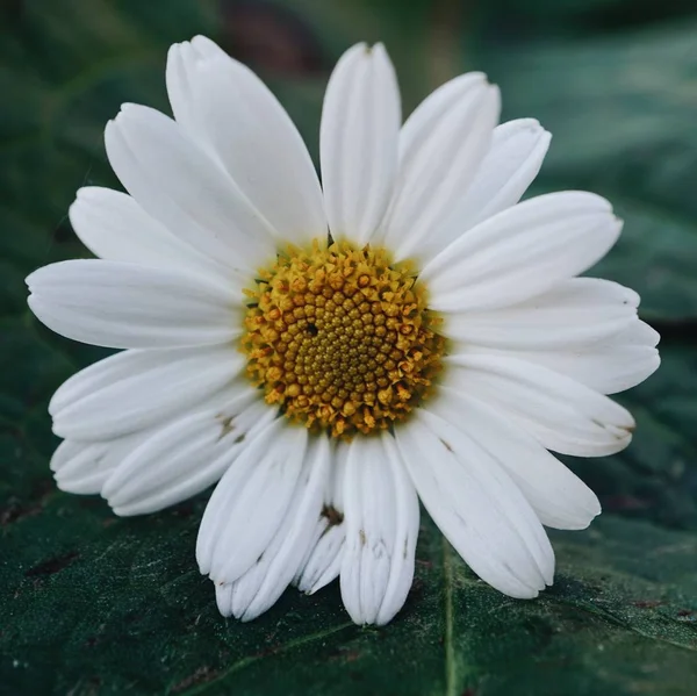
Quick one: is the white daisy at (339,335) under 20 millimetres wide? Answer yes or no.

No.

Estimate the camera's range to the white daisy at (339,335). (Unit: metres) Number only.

0.098

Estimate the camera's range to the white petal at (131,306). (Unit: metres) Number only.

0.094

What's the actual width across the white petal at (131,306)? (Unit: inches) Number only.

0.2

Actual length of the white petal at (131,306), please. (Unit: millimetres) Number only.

14

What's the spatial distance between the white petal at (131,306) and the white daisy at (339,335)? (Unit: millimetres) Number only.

15

